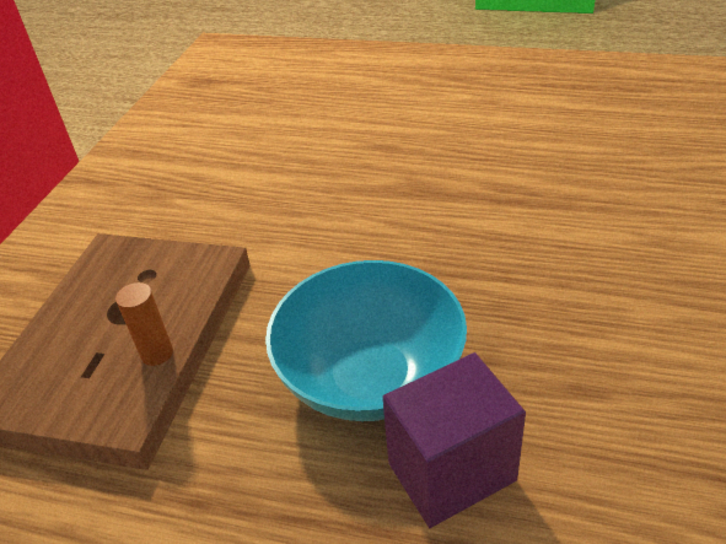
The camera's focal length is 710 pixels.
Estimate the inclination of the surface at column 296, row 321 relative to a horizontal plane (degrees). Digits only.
62
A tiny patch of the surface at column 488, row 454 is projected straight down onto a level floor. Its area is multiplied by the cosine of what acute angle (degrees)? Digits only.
90
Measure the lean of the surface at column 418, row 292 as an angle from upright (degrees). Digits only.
24
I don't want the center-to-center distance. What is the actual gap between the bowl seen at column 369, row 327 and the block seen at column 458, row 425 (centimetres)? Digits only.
0.5
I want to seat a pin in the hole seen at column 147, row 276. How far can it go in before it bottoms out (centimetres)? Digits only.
0.6
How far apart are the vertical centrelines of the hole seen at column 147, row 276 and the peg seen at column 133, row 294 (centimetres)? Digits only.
9.4
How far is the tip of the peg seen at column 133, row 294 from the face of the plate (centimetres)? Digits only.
6.4
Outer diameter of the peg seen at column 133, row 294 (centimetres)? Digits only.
2.5
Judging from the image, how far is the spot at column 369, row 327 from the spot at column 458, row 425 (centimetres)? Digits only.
17.5
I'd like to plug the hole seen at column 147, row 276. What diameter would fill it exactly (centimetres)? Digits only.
1.7
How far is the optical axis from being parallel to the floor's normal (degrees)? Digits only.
47
